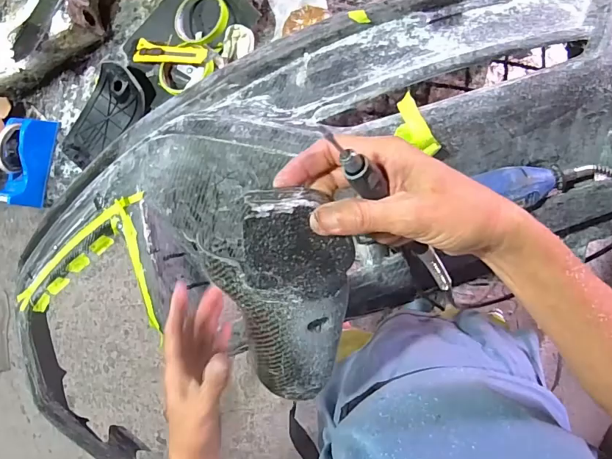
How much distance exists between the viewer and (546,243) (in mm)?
265

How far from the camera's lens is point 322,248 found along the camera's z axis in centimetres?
28.4

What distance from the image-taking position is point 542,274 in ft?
0.90

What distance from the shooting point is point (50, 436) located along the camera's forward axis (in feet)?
5.45

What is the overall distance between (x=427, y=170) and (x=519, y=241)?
0.248ft

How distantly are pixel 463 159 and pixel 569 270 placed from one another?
21.0 cm

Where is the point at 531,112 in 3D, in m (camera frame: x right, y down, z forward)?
(0.239, -0.128, 0.426)

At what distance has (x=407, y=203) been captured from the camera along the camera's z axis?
256mm

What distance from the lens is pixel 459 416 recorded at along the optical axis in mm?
333

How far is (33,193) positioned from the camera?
696 mm

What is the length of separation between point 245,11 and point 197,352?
492mm

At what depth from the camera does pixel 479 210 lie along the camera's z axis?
260 mm

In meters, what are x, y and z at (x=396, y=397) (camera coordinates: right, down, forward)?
(0.087, 0.155, 0.397)

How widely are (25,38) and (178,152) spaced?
393mm

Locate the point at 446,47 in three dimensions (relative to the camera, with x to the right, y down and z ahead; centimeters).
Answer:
(16.1, -20.9, 46.7)

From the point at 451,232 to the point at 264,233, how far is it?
0.11 m

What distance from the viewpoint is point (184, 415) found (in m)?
0.36
